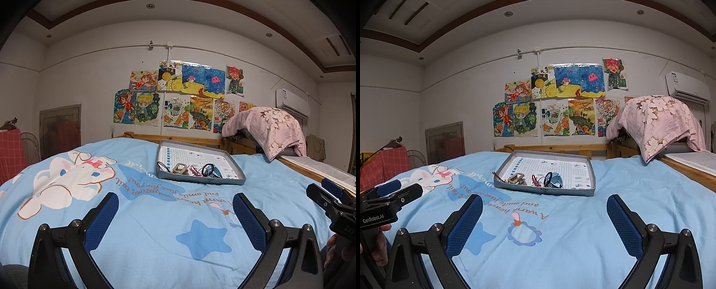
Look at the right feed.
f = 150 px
Q: Which one's further back, the wooden headboard near [566, 147] or the pink floral cloth near [660, 119]?
A: wooden headboard
Q: What depth would a depth sensor at the camera report for point [591, 178]? In centimeters, please.
A: 52
Q: What's the distance from my viewpoint to point [621, 65]? In centimeters, please.
A: 123
Q: Could you figure out which of point [613, 185] and point [622, 54] is farther away?
A: point [622, 54]
